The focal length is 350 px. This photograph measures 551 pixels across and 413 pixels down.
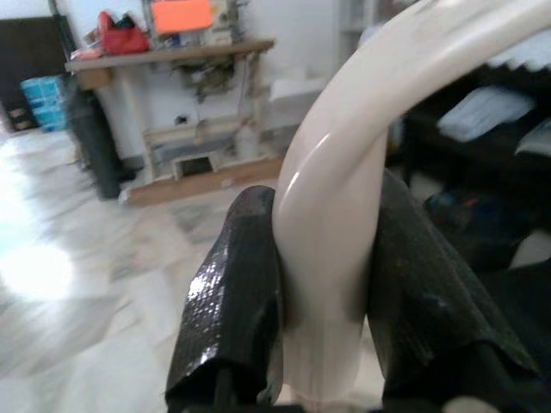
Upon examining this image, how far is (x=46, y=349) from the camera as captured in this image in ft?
3.318

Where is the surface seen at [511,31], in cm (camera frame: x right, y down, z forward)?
(4.6, -3.3, 6.8)

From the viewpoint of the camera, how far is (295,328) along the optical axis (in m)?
0.075

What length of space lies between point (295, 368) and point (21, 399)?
1.142 metres

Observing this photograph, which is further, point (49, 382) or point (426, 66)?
point (49, 382)

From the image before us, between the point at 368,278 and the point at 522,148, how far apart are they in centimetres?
105.9

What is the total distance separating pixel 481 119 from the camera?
41.03 inches

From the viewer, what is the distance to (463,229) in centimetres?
95.1

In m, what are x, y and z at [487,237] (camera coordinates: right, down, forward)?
(0.560, 0.100, 0.915)

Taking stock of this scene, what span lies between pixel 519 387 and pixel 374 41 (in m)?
0.080

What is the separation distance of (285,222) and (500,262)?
1061 mm

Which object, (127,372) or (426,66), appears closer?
(426,66)

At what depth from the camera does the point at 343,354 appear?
0.289 feet

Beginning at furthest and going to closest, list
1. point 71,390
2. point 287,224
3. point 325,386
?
point 71,390
point 325,386
point 287,224

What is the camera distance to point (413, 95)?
7.7 centimetres

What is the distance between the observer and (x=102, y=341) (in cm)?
102.3

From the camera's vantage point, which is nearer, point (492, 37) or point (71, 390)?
point (492, 37)

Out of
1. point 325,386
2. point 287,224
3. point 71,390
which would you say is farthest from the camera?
point 71,390

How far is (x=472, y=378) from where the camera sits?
2.87 inches

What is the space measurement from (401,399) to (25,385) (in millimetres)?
1172

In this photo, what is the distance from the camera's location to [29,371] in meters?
0.958

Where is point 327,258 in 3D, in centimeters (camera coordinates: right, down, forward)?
(1.0, 1.1, 6.6)

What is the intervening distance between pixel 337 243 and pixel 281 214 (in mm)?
12
